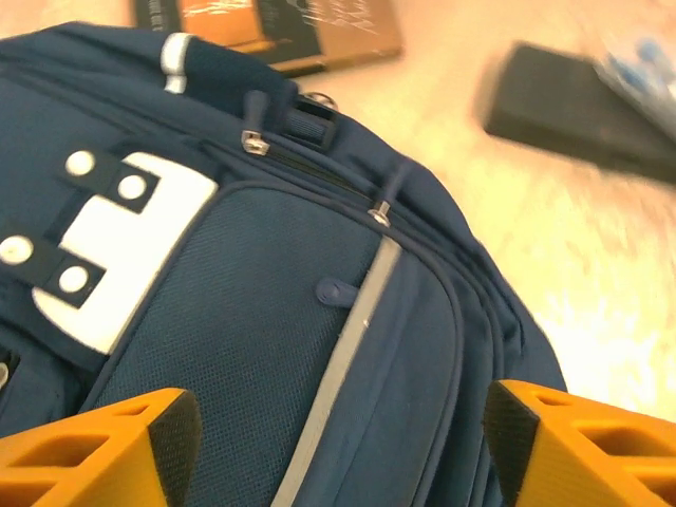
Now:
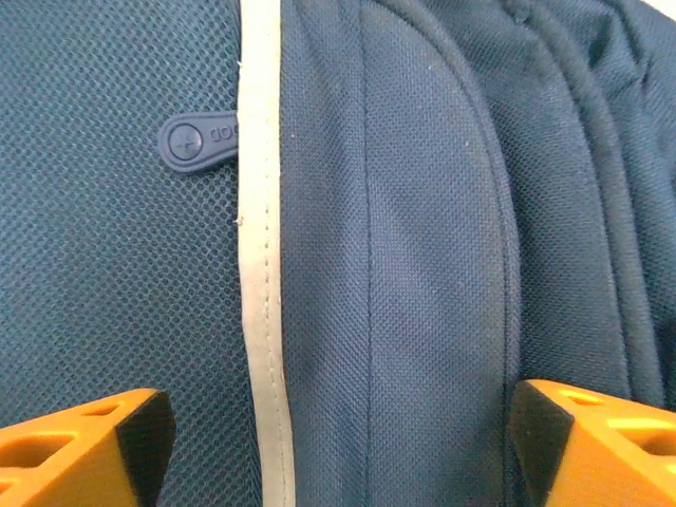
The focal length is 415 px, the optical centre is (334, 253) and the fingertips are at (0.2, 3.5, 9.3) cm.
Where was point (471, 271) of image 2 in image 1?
[428, 400]
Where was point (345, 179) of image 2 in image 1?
[390, 344]
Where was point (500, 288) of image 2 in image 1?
[439, 414]
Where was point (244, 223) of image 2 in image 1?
[342, 337]
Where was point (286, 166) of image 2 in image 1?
[367, 326]
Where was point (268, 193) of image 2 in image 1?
[359, 331]
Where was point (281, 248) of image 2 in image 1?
[350, 360]
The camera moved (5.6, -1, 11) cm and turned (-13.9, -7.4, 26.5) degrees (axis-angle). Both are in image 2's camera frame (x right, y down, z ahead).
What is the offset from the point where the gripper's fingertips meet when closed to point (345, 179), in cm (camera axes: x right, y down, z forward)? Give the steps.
Match in image 1: (390, 344)
Lens distortion: small
With the camera's turn undone = (390, 344) rotated by (13.9, 7.4, -26.5) degrees = (456, 199)
Parallax in x = 456 − 345 = 111 px
Pixels from centre = 456 − 334 = 122 px
Depth = (focal length × move right − pixels from centre × move ahead) / parallax = (415 × 5.6 − 122 × 11) / 111 = (2324 − 1342) / 111 = 982 / 111 = 8.8 cm
Right of the camera = (x − centre x) × depth / focal length = (345 − 334) × 8.8 / 415 = 0.2 cm
Down from the camera = (y − centre y) × depth / focal length = (179 − 253) × 8.8 / 415 = -1.6 cm
Offset = (right, down, depth) − fingertips = (0.2, -1.6, 8.8) − (0.2, 3.5, 9.3) = (0.0, -5.1, -0.5) cm
If I closed now, would that point be between the fingertips? no
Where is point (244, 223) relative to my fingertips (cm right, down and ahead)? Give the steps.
Match in image 1: (342, 337)
Lens distortion: small
With the camera's turn undone = (342, 337) rotated by (13.9, 7.4, -26.5) degrees = (408, 214)
Parallax in x = 408 − 244 = 164 px
Pixels from centre = 408 − 334 = 74 px
Depth = (focal length × move right − pixels from centre × move ahead) / parallax = (415 × 5.6 − 74 × 11) / 164 = (2324 − 814) / 164 = 1510 / 164 = 9.2 cm
Right of the camera = (x − centre x) × depth / focal length = (244 − 334) × 9.2 / 415 = -2.0 cm
Down from the camera = (y − centre y) × depth / focal length = (223 − 253) × 9.2 / 415 = -0.7 cm
Offset = (right, down, depth) − fingertips = (-2.0, -0.7, 9.2) − (0.2, 3.5, 9.3) = (-2.2, -4.2, -0.1) cm
If I closed now, would that point be between the fingertips? no
